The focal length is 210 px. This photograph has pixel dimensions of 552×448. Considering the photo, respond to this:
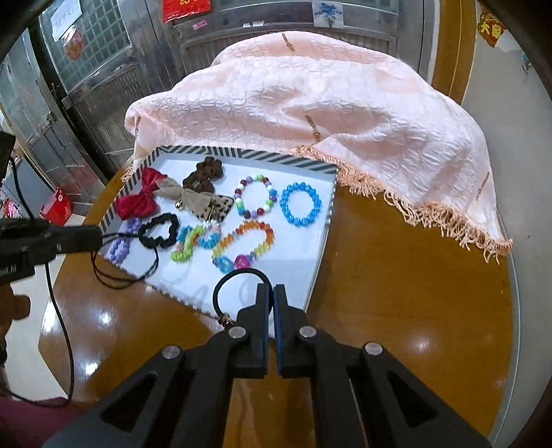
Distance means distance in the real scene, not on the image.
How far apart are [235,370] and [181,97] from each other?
41.6 centimetres

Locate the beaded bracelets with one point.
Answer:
(245,245)

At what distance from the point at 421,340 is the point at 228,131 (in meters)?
0.443

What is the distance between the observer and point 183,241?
267 mm

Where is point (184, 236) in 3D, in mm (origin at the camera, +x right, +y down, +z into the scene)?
(-110, 2, 267)

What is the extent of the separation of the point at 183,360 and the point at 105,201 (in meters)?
0.451

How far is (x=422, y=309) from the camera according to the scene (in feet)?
0.618

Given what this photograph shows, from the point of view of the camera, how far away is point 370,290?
0.213m

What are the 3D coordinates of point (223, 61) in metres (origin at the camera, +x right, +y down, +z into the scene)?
(-0.116, -0.468, 0.415)

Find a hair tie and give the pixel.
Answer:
[238,276]

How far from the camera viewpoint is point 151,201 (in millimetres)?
298

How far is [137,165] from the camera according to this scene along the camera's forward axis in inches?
13.93

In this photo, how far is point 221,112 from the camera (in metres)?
0.310

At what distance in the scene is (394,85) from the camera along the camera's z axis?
232mm

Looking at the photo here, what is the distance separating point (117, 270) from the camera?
0.263 m

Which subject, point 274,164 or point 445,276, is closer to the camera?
point 445,276

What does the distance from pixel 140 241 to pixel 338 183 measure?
305 mm
